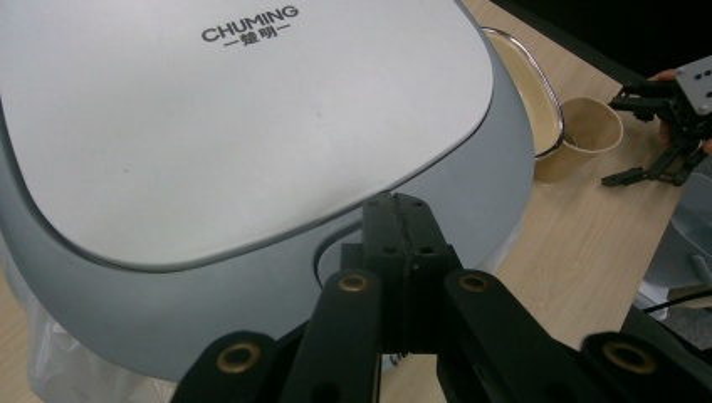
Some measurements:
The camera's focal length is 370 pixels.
<question>What depth would a depth sensor at the camera report for pixel (x=182, y=145) in millimeters? Tell me briefly.</question>
<answer>Close to 115 millimeters.</answer>
<question>Next, the distance between pixel (x=182, y=145) and pixel (x=212, y=314). (in millimeters) Tell me briefly.</question>
<answer>Looks like 53 millimeters.</answer>
<question>From this vantage point, how far off is pixel (x=291, y=46) in millimeters? Answer in a sentence.</question>
<answer>Its depth is about 134 millimeters.</answer>
